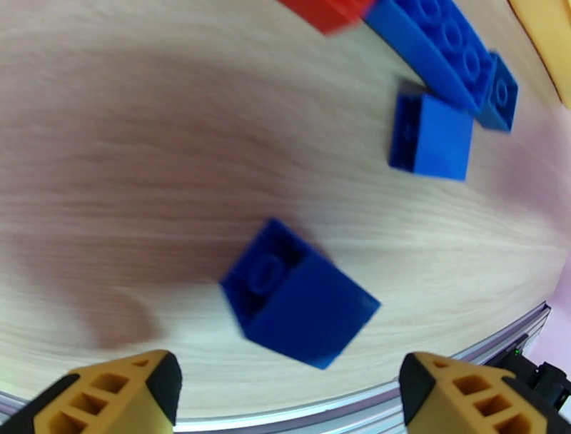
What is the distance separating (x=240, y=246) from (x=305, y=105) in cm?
5.3

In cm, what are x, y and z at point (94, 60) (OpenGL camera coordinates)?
(-5.8, 4.9, -6.4)

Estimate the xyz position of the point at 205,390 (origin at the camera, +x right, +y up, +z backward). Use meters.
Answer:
(-0.038, -0.077, -0.118)

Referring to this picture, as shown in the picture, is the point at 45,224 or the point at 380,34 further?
the point at 380,34

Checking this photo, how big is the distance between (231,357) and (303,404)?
0.215ft

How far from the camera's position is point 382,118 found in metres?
0.109

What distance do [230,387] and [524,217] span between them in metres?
0.258

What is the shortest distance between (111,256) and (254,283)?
4.8 centimetres

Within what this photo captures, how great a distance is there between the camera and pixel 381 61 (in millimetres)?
101

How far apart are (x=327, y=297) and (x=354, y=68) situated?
0.080m

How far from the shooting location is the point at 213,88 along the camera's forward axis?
0.271 feet

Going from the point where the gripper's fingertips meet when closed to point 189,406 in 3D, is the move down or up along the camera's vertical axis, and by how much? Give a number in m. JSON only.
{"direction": "down", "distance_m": 0.040}

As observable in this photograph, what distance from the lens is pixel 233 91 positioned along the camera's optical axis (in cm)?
8.5

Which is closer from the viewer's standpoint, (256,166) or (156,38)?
(156,38)

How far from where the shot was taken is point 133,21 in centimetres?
6.4

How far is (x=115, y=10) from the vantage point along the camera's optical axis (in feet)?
0.198

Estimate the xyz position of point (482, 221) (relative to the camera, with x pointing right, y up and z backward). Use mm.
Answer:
(126, 1, -163)

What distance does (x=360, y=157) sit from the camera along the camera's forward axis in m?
0.110

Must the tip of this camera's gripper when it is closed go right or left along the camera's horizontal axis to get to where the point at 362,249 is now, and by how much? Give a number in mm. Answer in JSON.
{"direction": "right", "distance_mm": 29}

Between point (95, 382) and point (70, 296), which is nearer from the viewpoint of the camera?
point (95, 382)

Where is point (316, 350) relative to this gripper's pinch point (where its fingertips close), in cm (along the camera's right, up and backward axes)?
(0.7, 0.7, -0.2)

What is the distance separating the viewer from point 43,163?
0.067 m

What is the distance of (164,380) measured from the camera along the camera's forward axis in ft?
0.248

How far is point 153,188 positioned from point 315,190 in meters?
0.056

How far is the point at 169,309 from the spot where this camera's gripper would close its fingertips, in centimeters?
4.9
